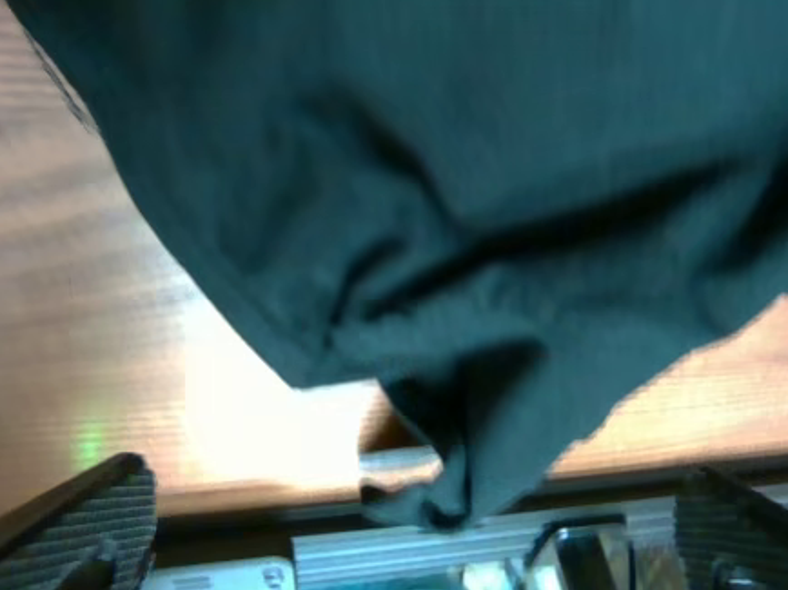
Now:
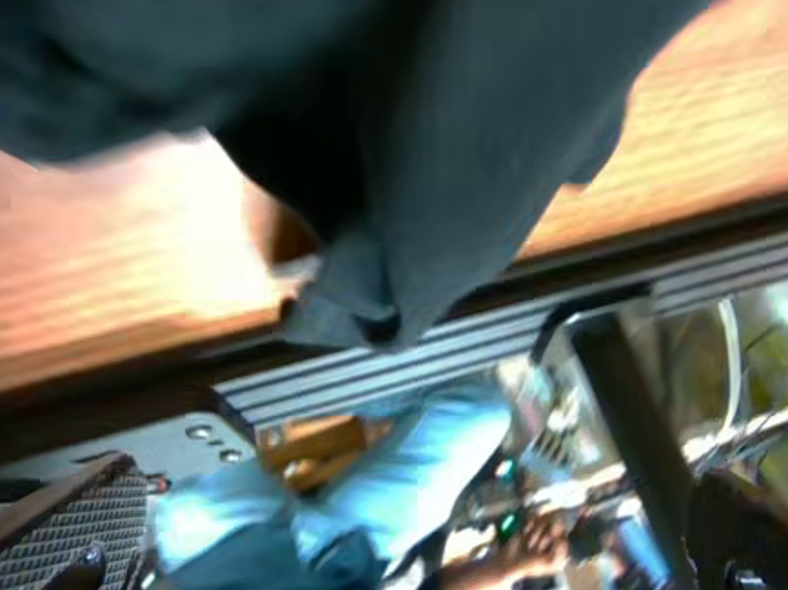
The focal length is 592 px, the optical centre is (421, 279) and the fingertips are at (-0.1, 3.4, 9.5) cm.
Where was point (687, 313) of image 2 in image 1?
[651, 541]
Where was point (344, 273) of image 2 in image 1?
[440, 475]
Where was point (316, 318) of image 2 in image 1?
[402, 500]
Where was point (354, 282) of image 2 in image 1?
[445, 482]
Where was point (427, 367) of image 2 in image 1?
[449, 553]
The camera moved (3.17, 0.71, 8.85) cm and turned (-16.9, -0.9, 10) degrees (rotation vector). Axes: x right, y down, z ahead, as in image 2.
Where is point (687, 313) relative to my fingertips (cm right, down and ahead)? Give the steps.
Same point in image 1: (651, 541)
Lens distortion: small, but the shift is too small to rely on once the turn is undone
Depth ≈ 27.5 cm
Right of the camera = (x − centre x) × depth ÷ focal length = (687 − 421) × 27.5 ÷ 592 = 12.4 cm
Down from the camera = (y − centre y) × depth ÷ focal length = (313 − 279) × 27.5 ÷ 592 = 1.6 cm
From the fingertips = (right, down, depth) − fingertips = (12.4, 1.6, 27.5) − (-0.1, 3.4, 9.5) = (12.5, -1.8, 18.0) cm
Between the fingers? no
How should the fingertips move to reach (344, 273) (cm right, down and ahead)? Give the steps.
Same point in image 1: (440, 475)
Lens distortion: small
Corrected for the turn = (440, 475) rotated by (16.9, 0.9, -10) degrees = (465, 288)
Shift in x = 465 − 344 = 121 px
Pixels from centre = 465 − 421 = 44 px
Depth = (focal length × move right − pixels from centre × move ahead) ÷ shift = (592 × 3.17 − 44 × 8.85) ÷ 121 = (1876.64 − 389.4) ÷ 121 = 1487.24 ÷ 121 = 12.3 cm
Right of the camera = (x − centre x) × depth ÷ focal length = (344 − 421) × 12.3 ÷ 592 = -1.6 cm
Down from the camera = (y − centre y) × depth ÷ focal length = (273 − 279) × 12.3 ÷ 592 = -0.1 cm
From the fingertips = (right, down, depth) − fingertips = (-1.6, -0.1, 12.3) − (-0.1, 3.4, 9.5) = (-1.5, -3.5, 2.8) cm
Between the fingers? no
